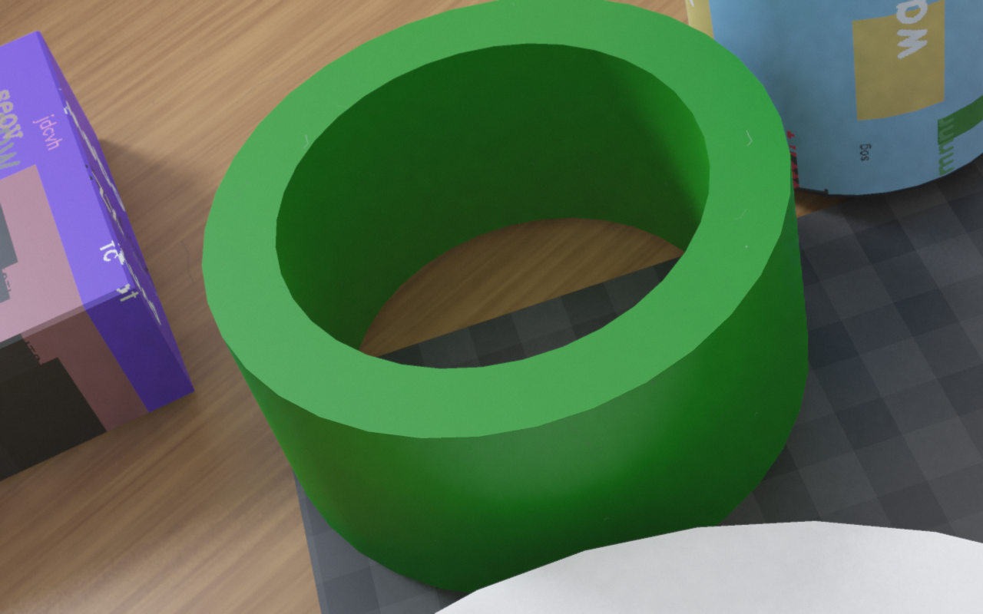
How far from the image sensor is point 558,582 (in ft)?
0.83

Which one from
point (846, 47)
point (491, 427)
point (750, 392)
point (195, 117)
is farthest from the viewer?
point (195, 117)

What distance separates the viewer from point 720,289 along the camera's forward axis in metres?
0.25

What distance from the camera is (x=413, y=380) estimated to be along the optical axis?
0.25 meters

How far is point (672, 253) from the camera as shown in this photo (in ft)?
1.07

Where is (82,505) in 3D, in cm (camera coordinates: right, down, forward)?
(-8.0, 3.9, 31.6)

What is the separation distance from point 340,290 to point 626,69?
0.230ft

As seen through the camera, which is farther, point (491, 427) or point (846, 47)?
point (846, 47)

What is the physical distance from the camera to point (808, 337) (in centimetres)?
30.4

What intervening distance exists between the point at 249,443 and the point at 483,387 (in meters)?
0.08

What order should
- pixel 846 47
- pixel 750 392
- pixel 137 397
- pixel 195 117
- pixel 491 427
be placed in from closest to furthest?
pixel 491 427 → pixel 750 392 → pixel 846 47 → pixel 137 397 → pixel 195 117

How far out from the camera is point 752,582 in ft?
0.82

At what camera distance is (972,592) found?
24.0cm

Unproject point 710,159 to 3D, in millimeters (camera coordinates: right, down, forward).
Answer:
(37, -25, 271)

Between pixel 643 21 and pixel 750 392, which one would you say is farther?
pixel 643 21

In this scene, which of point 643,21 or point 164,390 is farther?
point 164,390

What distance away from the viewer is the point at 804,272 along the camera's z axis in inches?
12.36

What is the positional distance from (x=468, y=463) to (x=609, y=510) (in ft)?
0.09

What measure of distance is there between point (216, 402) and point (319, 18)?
0.12m

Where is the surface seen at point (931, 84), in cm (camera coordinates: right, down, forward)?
(8.1, -4.1, 29.6)

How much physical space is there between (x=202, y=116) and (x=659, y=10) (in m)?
0.11

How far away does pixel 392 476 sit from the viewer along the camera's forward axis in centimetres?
25.8

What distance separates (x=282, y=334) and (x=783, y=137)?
9.0 cm
